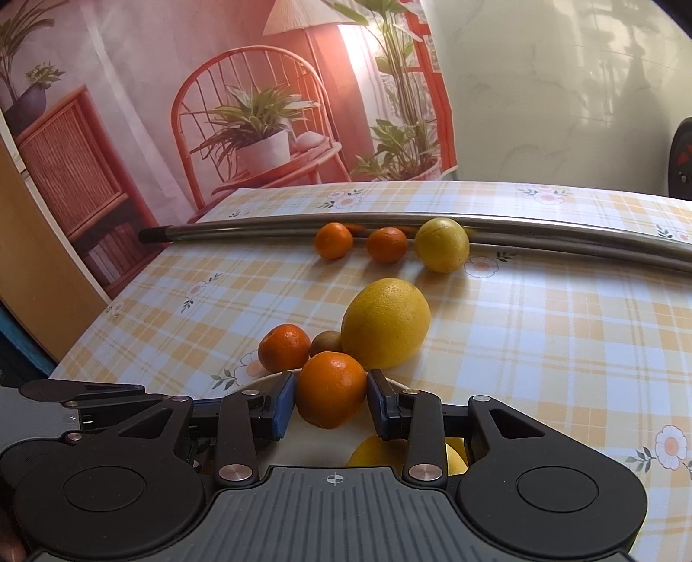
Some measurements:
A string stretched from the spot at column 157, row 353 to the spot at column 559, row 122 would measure 141 cm.
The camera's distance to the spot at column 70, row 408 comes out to 13 cm.
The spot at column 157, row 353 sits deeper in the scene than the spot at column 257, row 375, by 6 cm.
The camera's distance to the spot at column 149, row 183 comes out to 61 cm.
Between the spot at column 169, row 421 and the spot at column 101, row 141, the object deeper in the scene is the spot at column 101, row 141.
